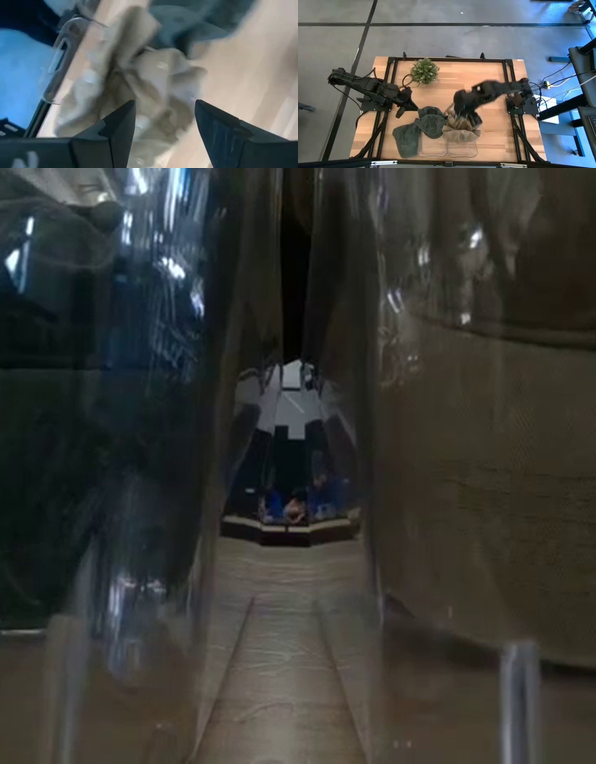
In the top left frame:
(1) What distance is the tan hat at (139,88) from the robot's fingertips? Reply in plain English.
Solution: 10.8 cm in a straight line.
